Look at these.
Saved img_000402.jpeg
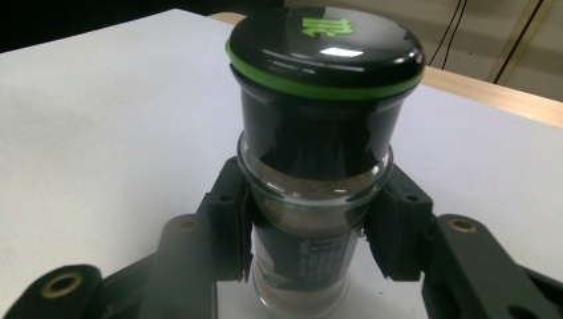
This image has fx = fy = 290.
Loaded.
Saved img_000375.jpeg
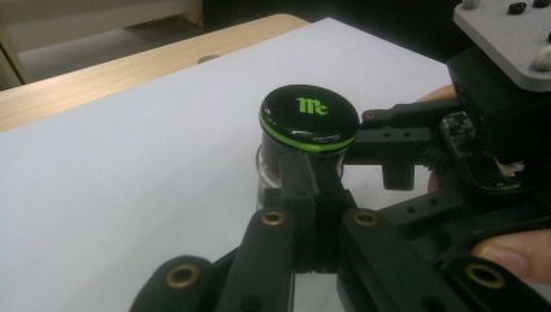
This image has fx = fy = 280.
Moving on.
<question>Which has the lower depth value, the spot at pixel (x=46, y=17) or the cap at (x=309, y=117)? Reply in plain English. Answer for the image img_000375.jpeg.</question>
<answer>Of the two, the spot at pixel (x=46, y=17) and the cap at (x=309, y=117), the one nearest the camera is the cap at (x=309, y=117).</answer>
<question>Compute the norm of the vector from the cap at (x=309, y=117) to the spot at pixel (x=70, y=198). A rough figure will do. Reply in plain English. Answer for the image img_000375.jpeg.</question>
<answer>The distance of the cap at (x=309, y=117) from the spot at pixel (x=70, y=198) is about 0.19 metres.</answer>
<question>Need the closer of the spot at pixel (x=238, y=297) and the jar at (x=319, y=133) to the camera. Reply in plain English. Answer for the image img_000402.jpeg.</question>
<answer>When the spot at pixel (x=238, y=297) and the jar at (x=319, y=133) are compared by distance to the camera, the closer is the jar at (x=319, y=133).</answer>
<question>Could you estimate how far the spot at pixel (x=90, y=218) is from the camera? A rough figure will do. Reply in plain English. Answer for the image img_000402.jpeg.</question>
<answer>From where the picture was taken, the spot at pixel (x=90, y=218) is about 0.15 metres away.</answer>
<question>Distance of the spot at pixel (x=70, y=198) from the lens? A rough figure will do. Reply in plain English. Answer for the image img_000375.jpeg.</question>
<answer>The image puts the spot at pixel (x=70, y=198) at a depth of 0.20 metres.</answer>
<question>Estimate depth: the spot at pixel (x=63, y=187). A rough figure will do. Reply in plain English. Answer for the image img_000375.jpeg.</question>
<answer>The spot at pixel (x=63, y=187) sits 0.20 metres from the camera.</answer>
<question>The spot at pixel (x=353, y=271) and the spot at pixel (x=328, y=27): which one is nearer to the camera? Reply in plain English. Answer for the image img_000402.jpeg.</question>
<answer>Of the spot at pixel (x=353, y=271) and the spot at pixel (x=328, y=27), nearest the camera position is the spot at pixel (x=328, y=27).</answer>
